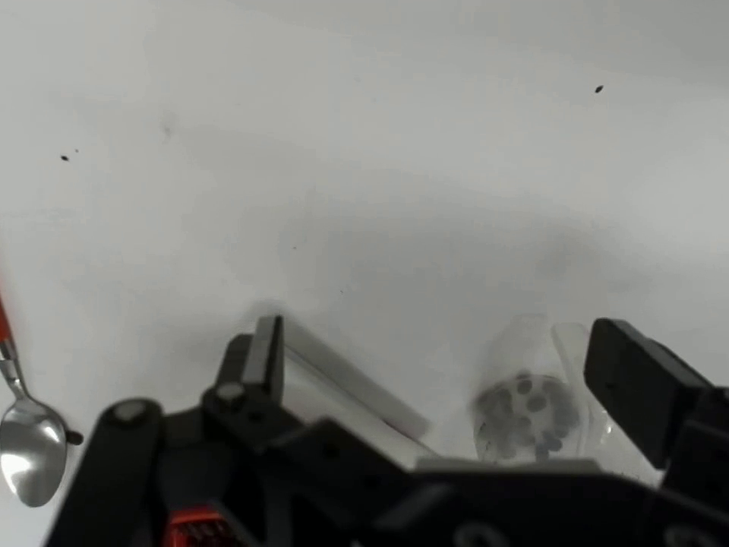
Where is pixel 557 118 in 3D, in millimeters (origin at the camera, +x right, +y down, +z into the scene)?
(92, -74, 273)

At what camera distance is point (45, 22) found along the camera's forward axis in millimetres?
243

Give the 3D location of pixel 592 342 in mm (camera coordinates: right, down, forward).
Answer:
(65, 20, 164)

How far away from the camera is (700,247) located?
30.4cm

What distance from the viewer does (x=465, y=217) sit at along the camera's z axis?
0.291m

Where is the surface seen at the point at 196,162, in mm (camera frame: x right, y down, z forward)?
(-83, -55, 272)

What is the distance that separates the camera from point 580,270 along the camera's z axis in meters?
0.306

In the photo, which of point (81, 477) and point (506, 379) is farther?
point (506, 379)

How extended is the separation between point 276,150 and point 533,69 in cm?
12.6

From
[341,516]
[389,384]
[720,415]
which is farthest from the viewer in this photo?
[389,384]

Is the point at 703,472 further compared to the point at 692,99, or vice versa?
the point at 692,99

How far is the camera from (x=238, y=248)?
0.954ft

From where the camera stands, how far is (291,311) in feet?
1.010

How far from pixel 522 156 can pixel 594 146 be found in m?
0.035

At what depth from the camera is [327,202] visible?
0.931ft

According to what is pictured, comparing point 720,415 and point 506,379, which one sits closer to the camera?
point 720,415

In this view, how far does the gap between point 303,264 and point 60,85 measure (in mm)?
144

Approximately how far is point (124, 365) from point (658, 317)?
30.4cm

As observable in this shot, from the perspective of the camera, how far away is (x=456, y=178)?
0.282 metres

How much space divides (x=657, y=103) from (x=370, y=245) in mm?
151

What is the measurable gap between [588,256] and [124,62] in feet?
0.823

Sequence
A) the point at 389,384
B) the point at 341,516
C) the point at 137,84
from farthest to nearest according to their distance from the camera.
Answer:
the point at 389,384
the point at 137,84
the point at 341,516

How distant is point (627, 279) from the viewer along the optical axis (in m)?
0.310
